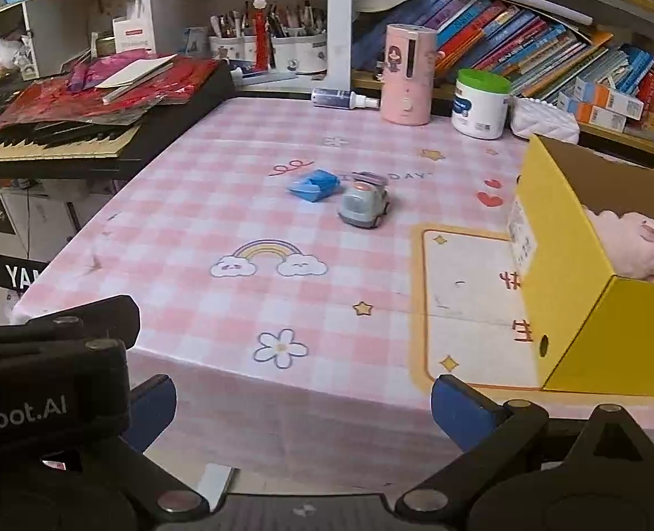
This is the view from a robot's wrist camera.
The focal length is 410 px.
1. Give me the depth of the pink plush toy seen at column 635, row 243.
around 31.0cm
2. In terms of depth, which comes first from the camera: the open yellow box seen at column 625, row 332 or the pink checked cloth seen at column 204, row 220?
the open yellow box
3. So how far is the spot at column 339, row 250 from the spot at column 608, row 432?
around 34.5cm
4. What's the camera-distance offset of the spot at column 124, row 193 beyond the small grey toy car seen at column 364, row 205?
around 7.1cm
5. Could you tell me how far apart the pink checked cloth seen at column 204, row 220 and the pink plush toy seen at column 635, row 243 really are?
around 44.0cm
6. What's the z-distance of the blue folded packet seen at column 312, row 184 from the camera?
around 46.1cm
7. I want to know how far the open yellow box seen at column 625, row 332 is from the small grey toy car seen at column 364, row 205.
around 27.3cm
